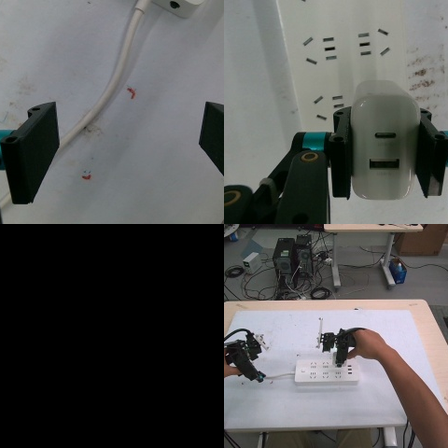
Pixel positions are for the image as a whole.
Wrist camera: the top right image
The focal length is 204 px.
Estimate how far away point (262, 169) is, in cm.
18.9
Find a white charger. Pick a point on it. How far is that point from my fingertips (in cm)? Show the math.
Where the fingertips would meet: pixel (375, 123), depth ~ 11.2 cm
White charger: pixel (386, 140), depth ~ 8.8 cm
Ahead = object depth - fingertip depth = 8.8 - 11.2 = -2.4 cm
Right of the fingertips ~ 0.3 cm
Down from the fingertips ~ 0.6 cm
Straight-line distance = sqrt(ahead**2 + right**2 + down**2) = sqrt((-2.4)**2 + 0.3**2 + 0.6**2) = 2.5 cm
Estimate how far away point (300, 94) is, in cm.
14.9
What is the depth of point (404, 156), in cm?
9.0
